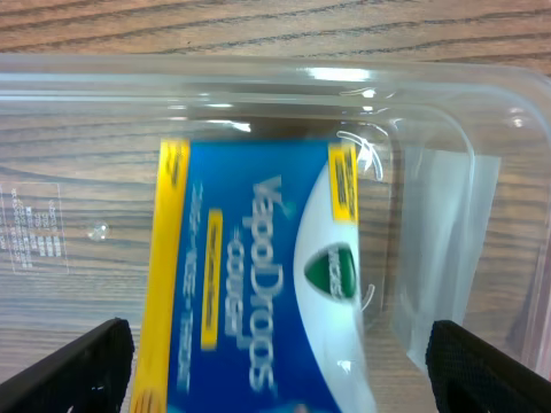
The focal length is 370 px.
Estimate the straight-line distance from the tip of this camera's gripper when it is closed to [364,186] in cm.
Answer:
10.8

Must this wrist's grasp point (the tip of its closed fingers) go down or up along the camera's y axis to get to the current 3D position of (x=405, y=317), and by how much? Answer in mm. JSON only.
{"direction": "down", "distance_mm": 25}

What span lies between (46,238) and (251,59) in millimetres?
138

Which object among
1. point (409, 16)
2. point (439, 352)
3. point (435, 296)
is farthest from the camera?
point (435, 296)

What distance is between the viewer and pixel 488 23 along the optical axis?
16.7 centimetres

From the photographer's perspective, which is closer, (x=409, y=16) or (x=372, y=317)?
(x=409, y=16)

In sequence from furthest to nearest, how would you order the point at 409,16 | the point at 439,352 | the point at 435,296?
the point at 435,296
the point at 409,16
the point at 439,352

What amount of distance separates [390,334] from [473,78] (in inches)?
5.33

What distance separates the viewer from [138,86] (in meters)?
0.175

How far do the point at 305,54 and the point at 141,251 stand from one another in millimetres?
127

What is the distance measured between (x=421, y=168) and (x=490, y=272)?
6.7 centimetres

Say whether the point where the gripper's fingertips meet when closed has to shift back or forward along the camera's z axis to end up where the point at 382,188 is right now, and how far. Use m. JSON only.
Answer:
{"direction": "forward", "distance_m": 0.088}

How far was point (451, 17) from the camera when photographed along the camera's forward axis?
0.167 m

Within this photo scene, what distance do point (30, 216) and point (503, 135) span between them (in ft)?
0.782

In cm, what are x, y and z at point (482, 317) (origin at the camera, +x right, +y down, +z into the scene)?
(11.0, 5.9, 19.7)

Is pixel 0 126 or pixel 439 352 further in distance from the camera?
pixel 0 126

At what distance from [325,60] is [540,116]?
106mm

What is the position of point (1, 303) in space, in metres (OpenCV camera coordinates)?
(-0.148, 0.052, 0.199)

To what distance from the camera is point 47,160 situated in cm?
18.2

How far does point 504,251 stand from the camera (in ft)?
0.620

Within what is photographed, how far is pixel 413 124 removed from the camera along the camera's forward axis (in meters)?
0.177

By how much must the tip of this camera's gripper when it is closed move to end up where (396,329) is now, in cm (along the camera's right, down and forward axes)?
(6.6, 3.2, 10.5)

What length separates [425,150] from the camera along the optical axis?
0.590 feet

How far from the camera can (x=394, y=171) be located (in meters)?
0.182

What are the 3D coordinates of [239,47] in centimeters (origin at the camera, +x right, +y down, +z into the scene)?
(-1.7, -7.3, 17.1)

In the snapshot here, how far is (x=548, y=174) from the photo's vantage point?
181 mm
